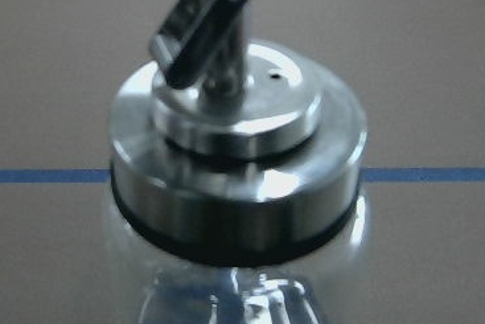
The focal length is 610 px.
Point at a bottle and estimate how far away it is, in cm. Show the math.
Location: (233, 230)
Edges: (111, 156), (361, 156)
Span in the image = 361 − 111 = 250 px
True span ≈ 4.7 cm
Distance from the camera = focal length × true span ÷ span in the image = 610 × 4.7 ÷ 250 = 11.5 cm
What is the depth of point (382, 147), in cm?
35.4
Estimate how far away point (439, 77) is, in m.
0.41
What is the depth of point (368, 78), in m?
0.41
